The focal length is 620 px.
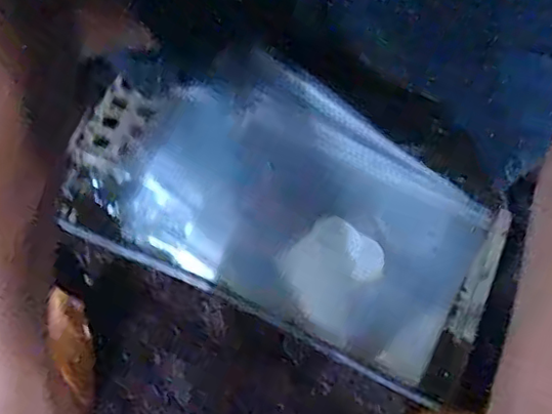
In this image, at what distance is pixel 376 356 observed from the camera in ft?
1.549

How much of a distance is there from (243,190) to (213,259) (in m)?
0.060

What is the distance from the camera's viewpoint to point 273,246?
49.3cm

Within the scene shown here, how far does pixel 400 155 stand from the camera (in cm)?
49.2

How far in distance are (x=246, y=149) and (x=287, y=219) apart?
6.5 centimetres

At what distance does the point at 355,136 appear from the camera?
1.631ft

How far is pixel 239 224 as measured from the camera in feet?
1.610

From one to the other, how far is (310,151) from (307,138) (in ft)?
0.033

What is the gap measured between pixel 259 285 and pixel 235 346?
5.0 cm

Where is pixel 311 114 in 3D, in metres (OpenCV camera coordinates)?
(0.029, -0.074, 0.497)

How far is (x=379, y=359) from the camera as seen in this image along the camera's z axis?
47.0 centimetres

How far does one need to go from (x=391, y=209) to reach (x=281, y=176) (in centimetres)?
9.1

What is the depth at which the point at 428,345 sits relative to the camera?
0.469 meters

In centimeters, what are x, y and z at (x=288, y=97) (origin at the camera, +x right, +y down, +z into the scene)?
(1.0, -8.7, 49.4)

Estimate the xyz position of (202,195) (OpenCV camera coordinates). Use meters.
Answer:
(-0.058, -0.009, 0.486)

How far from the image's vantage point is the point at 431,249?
1.568 ft

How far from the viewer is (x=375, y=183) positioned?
1.625 ft

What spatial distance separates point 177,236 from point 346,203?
0.446 feet
